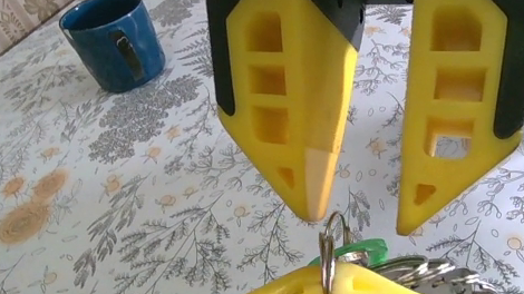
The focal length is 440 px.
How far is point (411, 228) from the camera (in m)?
0.11
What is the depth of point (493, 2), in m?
0.09
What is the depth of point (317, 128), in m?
0.12
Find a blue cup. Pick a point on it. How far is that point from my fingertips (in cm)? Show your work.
Where the fingertips would meet: pixel (329, 287), depth ≈ 9.4 cm
Blue cup: pixel (108, 28), depth ≈ 43.9 cm
Forward = object depth - fingertip depth = 43.9 - 9.4 = 34.5 cm
Right of the fingertips ≈ -21.8 cm
Down from the fingertips ≈ -13.6 cm
Straight-line distance = sqrt(forward^2 + right^2 + down^2) = sqrt(34.5^2 + (-21.8)^2 + (-13.6)^2) = 43.0 cm
